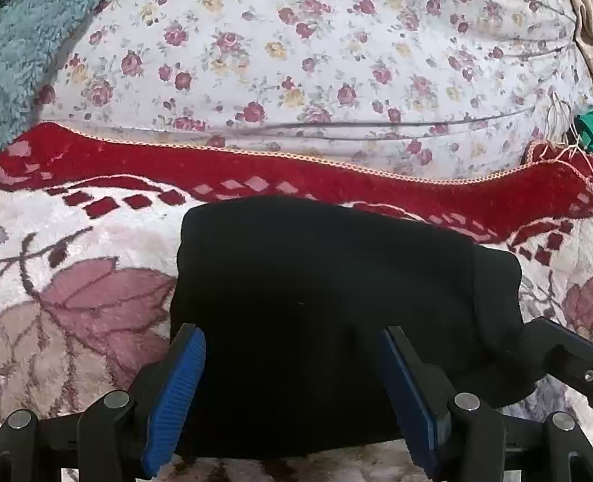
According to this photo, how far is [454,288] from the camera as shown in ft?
0.676

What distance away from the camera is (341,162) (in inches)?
17.45

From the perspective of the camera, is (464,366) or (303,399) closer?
(303,399)

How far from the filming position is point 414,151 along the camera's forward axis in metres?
0.453

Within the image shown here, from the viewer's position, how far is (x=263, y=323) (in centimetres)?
15.6

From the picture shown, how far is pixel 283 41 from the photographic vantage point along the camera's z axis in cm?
37.0

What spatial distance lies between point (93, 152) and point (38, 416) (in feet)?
0.960

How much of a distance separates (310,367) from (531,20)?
2.179 ft

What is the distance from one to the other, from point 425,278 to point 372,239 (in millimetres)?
41

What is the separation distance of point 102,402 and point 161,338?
0.124 m

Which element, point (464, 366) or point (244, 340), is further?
point (464, 366)

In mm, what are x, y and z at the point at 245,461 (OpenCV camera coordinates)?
(-26, 113, 153)

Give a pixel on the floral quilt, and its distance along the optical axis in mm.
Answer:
[324, 20], 381 mm

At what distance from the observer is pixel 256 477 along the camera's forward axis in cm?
14.8

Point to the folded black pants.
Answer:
(342, 322)

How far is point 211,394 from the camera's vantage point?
134 mm

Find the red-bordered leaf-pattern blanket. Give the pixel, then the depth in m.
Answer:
[11, 288], 0.173 m

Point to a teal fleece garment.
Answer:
[5, 8]

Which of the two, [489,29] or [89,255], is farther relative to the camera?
[489,29]

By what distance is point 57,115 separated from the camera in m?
0.332

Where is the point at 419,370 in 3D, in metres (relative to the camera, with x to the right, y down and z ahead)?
(0.035, 0.037, 0.091)
